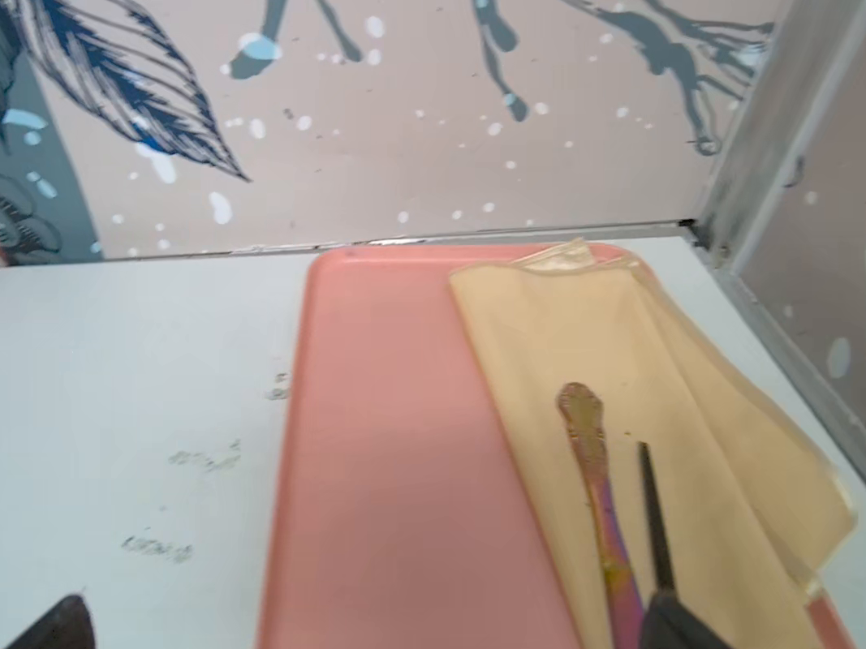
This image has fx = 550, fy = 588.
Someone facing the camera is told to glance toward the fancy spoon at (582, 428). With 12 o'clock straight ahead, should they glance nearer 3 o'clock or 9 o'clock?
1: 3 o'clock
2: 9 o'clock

2

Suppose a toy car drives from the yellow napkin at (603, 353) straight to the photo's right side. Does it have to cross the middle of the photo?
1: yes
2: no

2

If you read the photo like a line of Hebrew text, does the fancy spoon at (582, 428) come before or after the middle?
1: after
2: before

2

